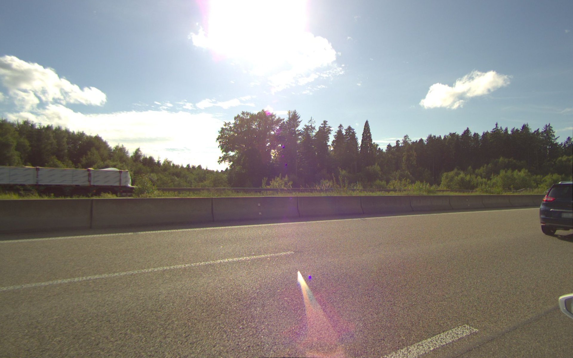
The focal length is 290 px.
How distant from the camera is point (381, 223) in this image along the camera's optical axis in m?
10.1

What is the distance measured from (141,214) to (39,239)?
2636 millimetres

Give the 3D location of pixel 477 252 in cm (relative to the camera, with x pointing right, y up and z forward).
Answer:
(411, -149, 640)

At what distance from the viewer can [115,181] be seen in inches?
732

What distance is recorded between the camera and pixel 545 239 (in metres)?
7.99

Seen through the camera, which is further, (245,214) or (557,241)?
(245,214)

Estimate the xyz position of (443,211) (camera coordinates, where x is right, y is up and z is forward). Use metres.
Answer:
(7.50, -1.45, 14.29)

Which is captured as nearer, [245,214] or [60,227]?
[60,227]

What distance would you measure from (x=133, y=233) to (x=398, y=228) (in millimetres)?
7637

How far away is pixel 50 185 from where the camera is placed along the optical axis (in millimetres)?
17168

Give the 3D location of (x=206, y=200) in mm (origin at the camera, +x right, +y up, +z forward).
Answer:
(-2840, -651, 10228)

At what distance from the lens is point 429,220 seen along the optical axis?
447 inches

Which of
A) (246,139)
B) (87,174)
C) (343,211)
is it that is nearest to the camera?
(343,211)

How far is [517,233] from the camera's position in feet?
26.4

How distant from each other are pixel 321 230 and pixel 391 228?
238cm

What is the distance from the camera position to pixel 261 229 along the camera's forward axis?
8.28 meters

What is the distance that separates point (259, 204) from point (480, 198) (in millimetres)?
15781

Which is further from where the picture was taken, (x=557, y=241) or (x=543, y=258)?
(x=557, y=241)

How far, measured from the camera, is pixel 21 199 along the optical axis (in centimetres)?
771

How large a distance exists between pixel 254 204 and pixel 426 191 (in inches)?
474

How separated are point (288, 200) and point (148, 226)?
5303 mm

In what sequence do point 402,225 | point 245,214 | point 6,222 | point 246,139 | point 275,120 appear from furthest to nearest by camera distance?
point 275,120, point 246,139, point 245,214, point 402,225, point 6,222

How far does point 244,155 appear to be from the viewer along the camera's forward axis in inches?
3026
